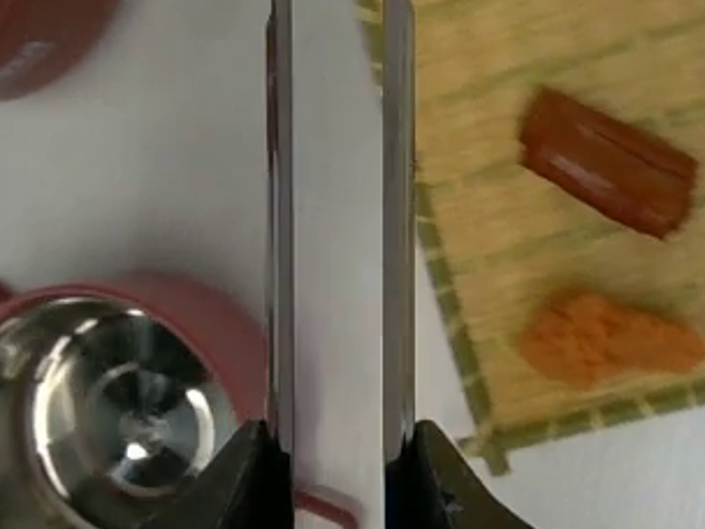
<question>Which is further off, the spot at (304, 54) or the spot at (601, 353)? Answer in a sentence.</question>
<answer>As for the spot at (304, 54) and the spot at (601, 353), the farther away is the spot at (304, 54).</answer>
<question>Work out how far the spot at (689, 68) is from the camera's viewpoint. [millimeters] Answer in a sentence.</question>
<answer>The camera is separated from the spot at (689, 68) by 359 millimetres.</answer>
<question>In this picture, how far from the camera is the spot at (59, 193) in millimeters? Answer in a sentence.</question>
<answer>Seen from the camera, the spot at (59, 193) lies at a depth of 425 millimetres.</answer>
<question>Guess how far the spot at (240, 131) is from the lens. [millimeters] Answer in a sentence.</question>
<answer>Seen from the camera, the spot at (240, 131) lies at a depth of 405 millimetres.</answer>
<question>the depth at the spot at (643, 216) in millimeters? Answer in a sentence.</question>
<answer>The spot at (643, 216) has a depth from the camera of 353 millimetres.</answer>
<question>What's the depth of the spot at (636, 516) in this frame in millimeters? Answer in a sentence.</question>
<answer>Seen from the camera, the spot at (636, 516) lies at a depth of 380 millimetres.</answer>
